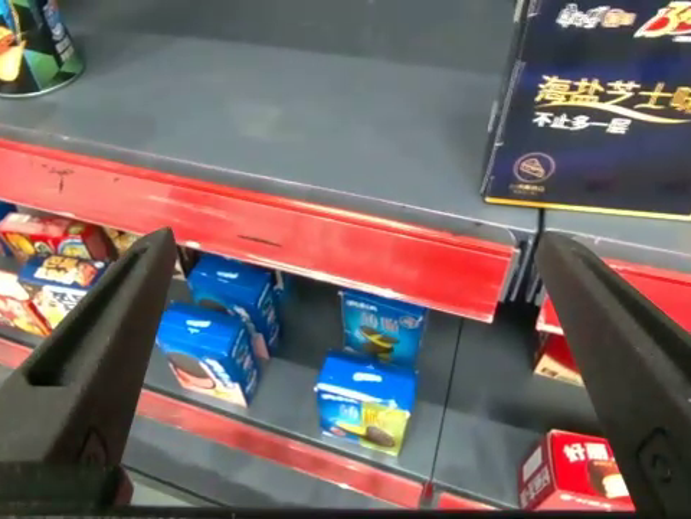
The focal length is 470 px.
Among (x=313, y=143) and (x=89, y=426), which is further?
(x=313, y=143)

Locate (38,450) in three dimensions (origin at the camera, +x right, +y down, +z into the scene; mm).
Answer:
(-42, 26, 63)

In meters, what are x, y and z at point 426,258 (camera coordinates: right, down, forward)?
(0.038, 0.000, 0.230)

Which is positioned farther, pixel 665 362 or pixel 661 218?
pixel 661 218

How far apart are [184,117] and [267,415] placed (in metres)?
0.389

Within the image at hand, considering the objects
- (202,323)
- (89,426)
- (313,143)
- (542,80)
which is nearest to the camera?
(89,426)

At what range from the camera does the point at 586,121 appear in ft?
0.623

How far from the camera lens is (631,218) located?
8.66 inches

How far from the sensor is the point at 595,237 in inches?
8.43

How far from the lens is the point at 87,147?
26.6cm

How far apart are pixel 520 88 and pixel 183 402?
527 millimetres

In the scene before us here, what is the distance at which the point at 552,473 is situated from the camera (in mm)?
437

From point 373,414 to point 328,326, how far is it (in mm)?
181

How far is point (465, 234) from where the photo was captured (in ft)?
0.738

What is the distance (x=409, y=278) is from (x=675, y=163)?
0.120 m

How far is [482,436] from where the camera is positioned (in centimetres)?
55.4

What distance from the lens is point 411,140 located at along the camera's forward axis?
0.876 ft

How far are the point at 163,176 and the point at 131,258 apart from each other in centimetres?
16.3

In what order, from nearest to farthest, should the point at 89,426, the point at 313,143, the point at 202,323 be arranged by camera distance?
the point at 89,426 → the point at 313,143 → the point at 202,323

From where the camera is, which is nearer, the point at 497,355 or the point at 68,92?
the point at 68,92

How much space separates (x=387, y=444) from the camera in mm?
520

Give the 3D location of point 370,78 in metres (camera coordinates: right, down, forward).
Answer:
(0.016, -0.118, 0.310)

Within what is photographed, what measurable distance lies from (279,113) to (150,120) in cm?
7.9
